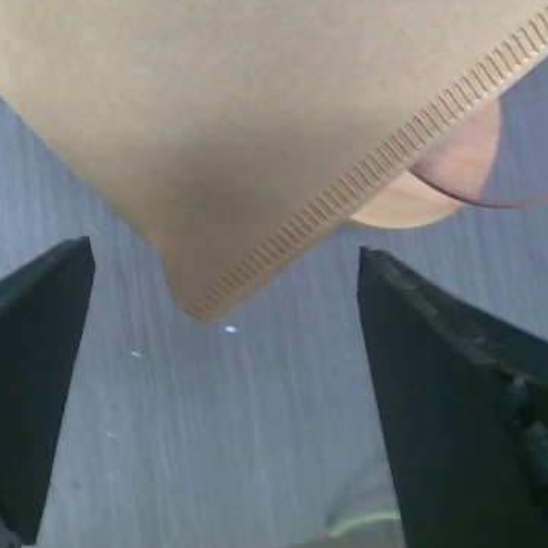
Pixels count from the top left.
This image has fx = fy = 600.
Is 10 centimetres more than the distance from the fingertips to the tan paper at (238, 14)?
yes
